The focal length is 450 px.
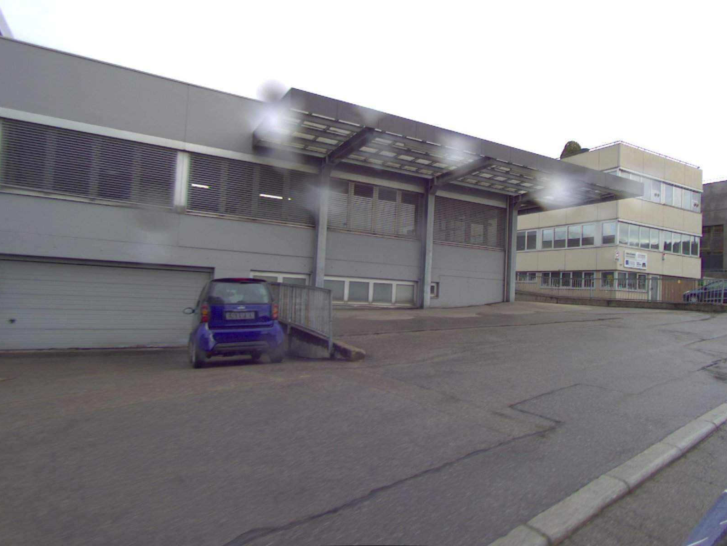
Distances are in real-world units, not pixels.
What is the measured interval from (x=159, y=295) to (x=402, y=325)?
753 cm

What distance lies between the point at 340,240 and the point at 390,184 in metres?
2.99

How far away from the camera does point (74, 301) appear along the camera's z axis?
1292 cm

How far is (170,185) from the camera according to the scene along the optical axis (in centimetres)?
1390

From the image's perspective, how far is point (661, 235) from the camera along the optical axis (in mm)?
30780

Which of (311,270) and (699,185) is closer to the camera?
(311,270)

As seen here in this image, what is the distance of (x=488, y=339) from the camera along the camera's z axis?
370 inches

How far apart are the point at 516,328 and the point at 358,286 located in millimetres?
7004

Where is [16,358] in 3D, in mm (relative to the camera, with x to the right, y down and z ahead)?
(-8795, 2087, 11756)

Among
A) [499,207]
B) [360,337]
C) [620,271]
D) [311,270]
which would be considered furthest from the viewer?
[620,271]

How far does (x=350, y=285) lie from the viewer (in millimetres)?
16661

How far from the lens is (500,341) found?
9.07 meters

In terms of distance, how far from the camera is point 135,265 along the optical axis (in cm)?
1353

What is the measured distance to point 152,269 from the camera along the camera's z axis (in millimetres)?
13755

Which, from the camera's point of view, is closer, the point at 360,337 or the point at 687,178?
the point at 360,337

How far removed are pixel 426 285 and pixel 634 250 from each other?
19.0m

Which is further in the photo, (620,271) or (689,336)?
(620,271)

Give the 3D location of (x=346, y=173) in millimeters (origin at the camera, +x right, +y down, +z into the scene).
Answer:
(-601, -3470, 16400)

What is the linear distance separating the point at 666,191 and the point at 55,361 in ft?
133

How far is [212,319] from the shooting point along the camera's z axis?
25.6ft

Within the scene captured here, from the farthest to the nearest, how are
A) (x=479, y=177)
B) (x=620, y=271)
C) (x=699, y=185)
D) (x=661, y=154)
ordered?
(x=699, y=185), (x=661, y=154), (x=620, y=271), (x=479, y=177)

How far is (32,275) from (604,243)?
30.1 meters

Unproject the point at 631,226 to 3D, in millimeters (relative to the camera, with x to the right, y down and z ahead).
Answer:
(19831, -3293, 32639)
